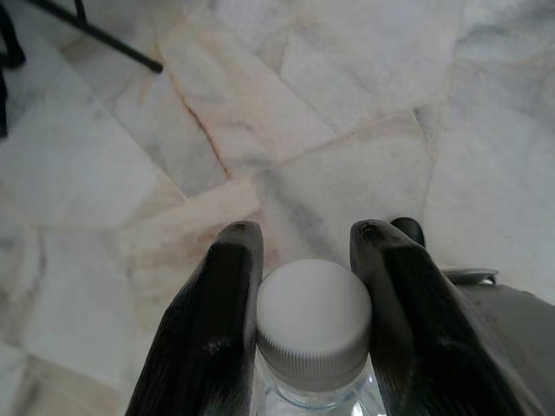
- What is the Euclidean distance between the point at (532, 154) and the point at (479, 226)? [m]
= 0.157
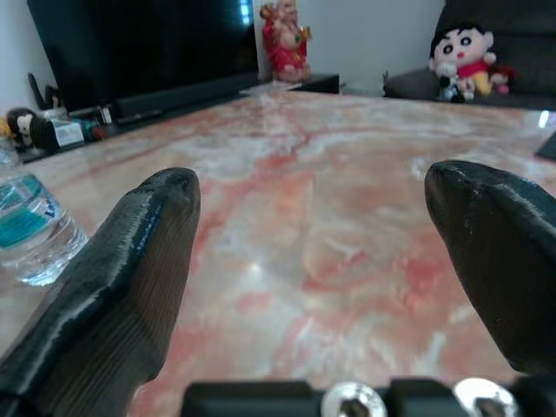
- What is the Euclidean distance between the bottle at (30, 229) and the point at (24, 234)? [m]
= 0.004
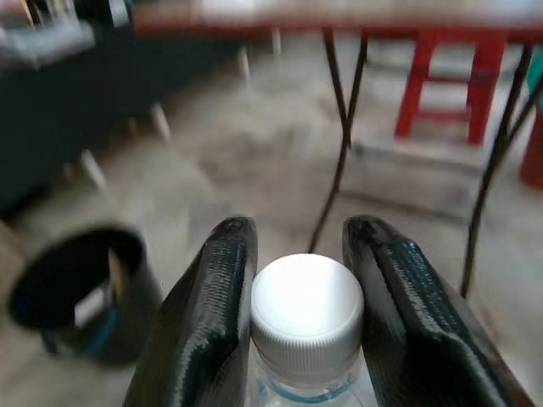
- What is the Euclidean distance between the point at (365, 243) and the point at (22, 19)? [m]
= 1.317
